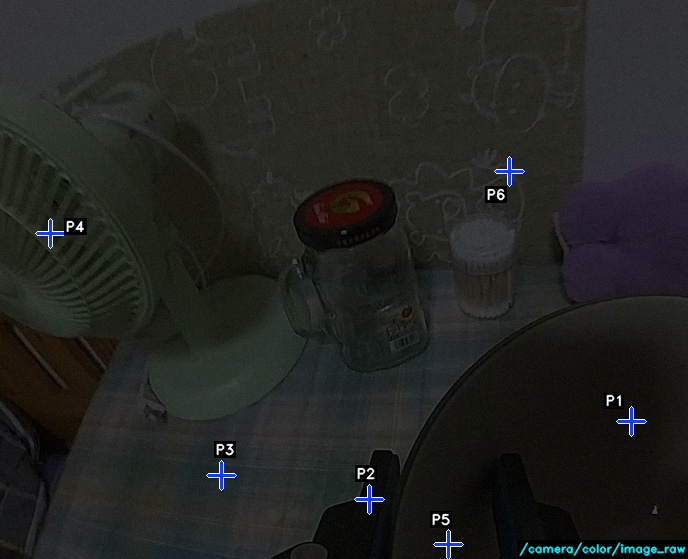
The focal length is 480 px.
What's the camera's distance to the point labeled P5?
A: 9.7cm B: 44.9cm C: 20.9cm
A
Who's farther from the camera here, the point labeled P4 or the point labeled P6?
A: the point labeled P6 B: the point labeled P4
A
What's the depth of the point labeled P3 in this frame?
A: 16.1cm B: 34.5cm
B
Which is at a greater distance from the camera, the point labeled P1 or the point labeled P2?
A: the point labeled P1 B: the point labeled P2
A
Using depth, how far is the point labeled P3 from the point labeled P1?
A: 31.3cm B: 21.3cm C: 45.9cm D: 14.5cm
A
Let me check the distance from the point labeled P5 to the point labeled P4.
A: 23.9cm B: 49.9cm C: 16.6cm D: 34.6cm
A
